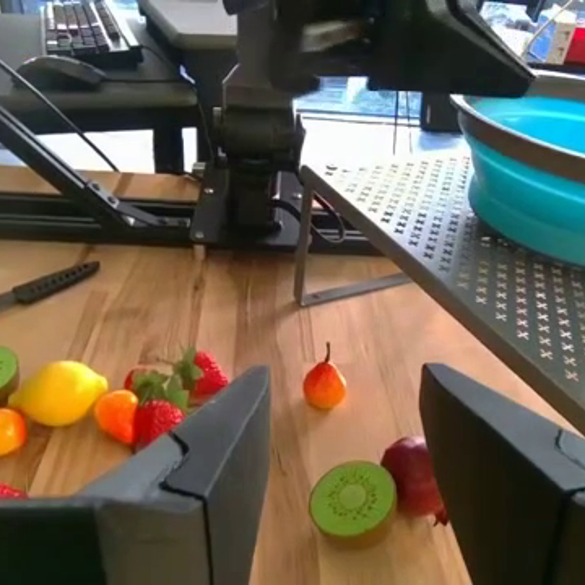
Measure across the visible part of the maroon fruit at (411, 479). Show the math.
True size ≈ 4.6 cm
Opposite edges: (401, 439), (421, 516)
Size in pixels = √((421 - 401)² + (516 - 439)²) = 80 px
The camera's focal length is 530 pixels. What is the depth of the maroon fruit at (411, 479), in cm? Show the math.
Depth = focal length · true size / size in pixels = 530 · 4.6 / 80 = 30.5 cm
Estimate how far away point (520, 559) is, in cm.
6.8
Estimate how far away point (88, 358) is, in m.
0.412
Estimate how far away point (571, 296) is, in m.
0.300
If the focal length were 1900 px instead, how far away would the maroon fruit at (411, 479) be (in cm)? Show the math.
Depth = focal length · true size / size in pixels = 1900 · 4.6 / 80 = 109.2 cm
